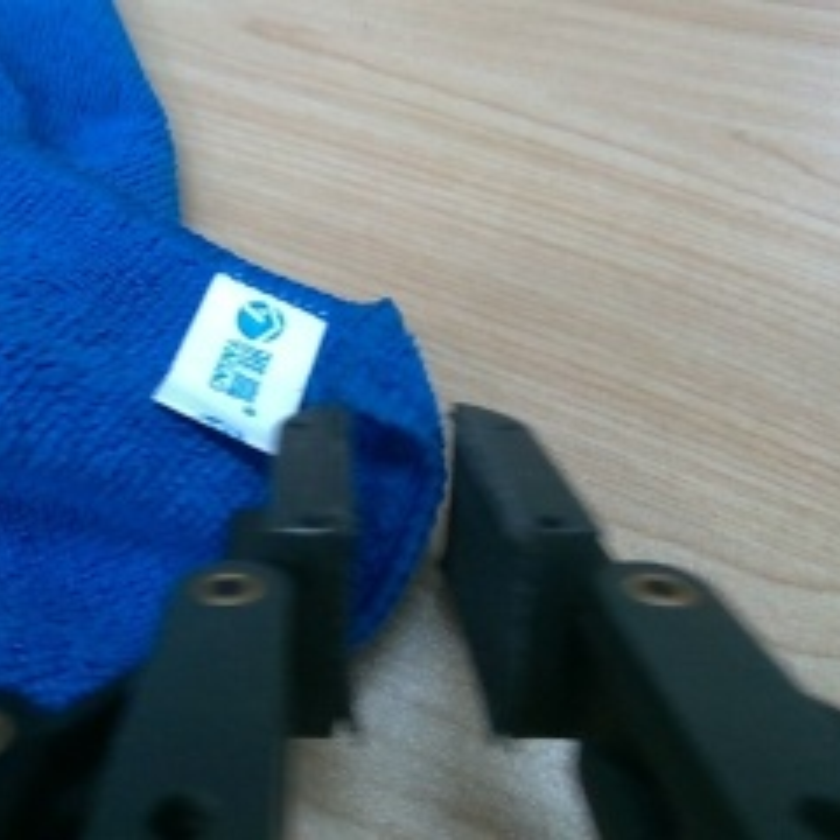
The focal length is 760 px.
Which side of the image should the white tag move toward to become horizontally centred?
Answer: right
is the white tag too wide for a gripper opening of 4 cm?
Answer: No
